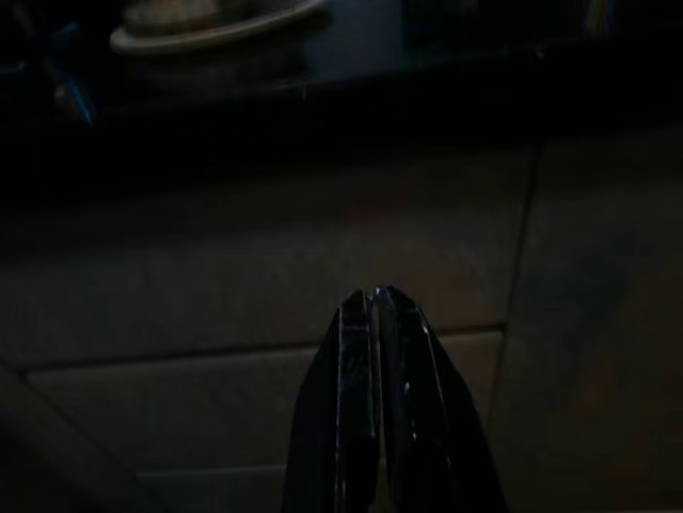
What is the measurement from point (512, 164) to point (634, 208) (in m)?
0.099

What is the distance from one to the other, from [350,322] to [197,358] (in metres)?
0.360

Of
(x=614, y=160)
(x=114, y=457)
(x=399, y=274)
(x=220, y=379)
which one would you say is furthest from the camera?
(x=114, y=457)

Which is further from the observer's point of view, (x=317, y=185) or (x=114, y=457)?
(x=114, y=457)

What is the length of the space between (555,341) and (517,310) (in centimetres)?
6.1

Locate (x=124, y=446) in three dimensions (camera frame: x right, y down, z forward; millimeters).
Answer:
(-268, 243, 529)

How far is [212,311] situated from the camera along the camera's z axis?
0.369 m

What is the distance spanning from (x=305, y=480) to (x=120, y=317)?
366 mm

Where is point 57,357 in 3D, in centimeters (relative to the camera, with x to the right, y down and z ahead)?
(-27.4, 10.5, 41.4)

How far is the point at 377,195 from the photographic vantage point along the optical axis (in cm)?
29.4

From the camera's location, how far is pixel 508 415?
0.471 m

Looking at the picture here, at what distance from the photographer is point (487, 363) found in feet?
1.351

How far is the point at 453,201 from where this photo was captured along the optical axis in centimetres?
29.7

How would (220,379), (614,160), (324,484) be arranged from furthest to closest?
1. (220,379)
2. (614,160)
3. (324,484)

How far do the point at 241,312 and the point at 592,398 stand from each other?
0.371m

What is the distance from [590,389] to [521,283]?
7.27 inches

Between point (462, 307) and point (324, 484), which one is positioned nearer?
point (324, 484)

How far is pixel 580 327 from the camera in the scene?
0.377m

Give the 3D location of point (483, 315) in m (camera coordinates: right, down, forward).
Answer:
(0.122, 0.057, 0.370)

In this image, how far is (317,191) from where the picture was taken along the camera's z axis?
292 millimetres

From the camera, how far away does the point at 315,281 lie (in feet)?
1.136

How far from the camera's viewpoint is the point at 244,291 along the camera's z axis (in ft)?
1.156
